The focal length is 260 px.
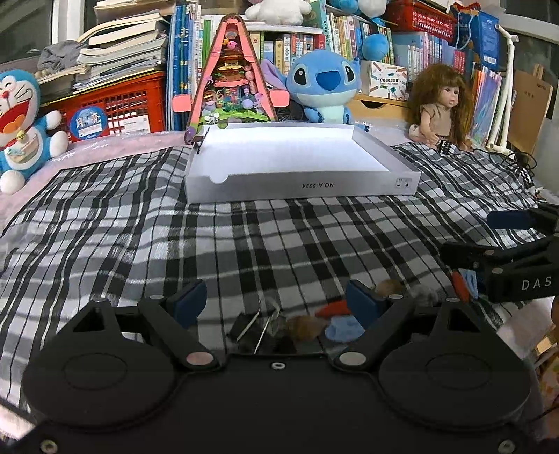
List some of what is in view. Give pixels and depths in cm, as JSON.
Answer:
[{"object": "white box", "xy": [300, 182], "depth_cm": 28.8}, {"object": "checked cloth", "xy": [245, 244], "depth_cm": 23.1}]

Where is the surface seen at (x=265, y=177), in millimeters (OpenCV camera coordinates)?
(-13, -45, 277)

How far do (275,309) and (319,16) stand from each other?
2.124 feet

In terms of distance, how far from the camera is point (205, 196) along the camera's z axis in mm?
278

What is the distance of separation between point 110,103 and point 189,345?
585 mm

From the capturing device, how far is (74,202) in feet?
0.873

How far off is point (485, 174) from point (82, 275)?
675 mm

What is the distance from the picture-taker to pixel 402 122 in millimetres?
618

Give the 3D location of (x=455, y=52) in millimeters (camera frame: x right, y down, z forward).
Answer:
(562, -530, 547)

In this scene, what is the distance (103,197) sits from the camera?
0.282 m

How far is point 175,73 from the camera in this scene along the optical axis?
46.7 cm

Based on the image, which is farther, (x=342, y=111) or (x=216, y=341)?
(x=342, y=111)

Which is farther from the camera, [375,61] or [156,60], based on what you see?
[375,61]

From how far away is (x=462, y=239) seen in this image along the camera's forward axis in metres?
0.257

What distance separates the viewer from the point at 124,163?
373 mm

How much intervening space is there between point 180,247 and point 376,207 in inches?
8.57

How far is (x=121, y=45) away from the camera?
1.216ft

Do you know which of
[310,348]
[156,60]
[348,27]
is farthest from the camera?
[348,27]
